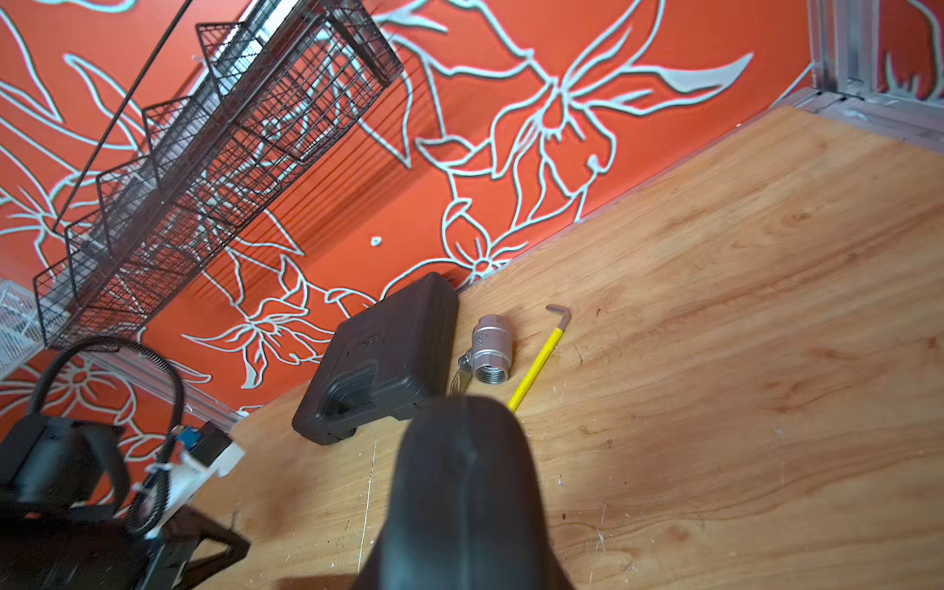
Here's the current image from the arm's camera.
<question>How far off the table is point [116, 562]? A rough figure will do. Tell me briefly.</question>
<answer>Point [116, 562] is 15cm above the table.</answer>
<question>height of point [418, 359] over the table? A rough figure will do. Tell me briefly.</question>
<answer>Measured up from the table, point [418, 359] is at 6cm.</answer>
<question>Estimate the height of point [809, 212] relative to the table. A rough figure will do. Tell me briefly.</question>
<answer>Measured up from the table, point [809, 212] is at 0cm.</answer>
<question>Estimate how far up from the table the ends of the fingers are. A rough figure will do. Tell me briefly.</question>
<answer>The fingertips are 18cm off the table.</answer>
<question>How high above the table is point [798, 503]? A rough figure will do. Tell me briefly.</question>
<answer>Measured up from the table, point [798, 503] is at 0cm.</answer>
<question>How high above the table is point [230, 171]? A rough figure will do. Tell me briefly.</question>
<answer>Point [230, 171] is 33cm above the table.</answer>
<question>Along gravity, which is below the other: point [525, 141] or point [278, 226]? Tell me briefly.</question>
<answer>The one that's lower is point [525, 141].</answer>
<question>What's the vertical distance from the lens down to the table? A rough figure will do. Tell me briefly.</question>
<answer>The lens's height over the table is 26cm.</answer>
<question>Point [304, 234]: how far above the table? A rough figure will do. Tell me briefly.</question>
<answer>Relative to the table, the height of point [304, 234] is 21cm.</answer>
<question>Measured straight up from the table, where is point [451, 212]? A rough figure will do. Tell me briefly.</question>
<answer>Point [451, 212] is 10cm above the table.</answer>
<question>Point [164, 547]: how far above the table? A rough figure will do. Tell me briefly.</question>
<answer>Point [164, 547] is 13cm above the table.</answer>
